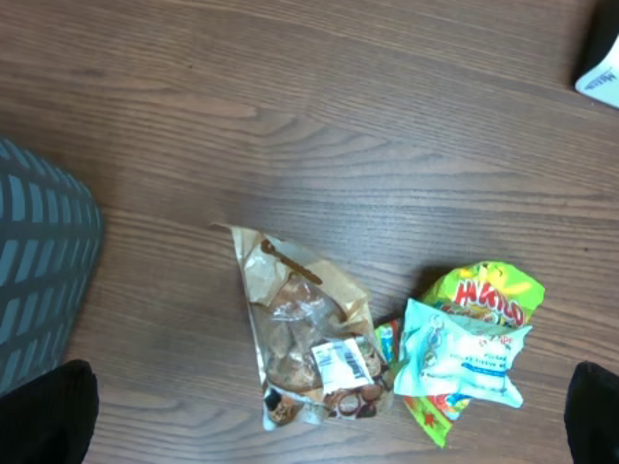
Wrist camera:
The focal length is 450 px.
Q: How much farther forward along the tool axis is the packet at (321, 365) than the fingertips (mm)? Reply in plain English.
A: Looking down the gripper's axis, the fingertips are behind the packet at (321, 365) by 228mm.
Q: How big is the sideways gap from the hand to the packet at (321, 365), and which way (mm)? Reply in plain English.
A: The left/right gap between the gripper fingers and the packet at (321, 365) measures 4mm to the left.
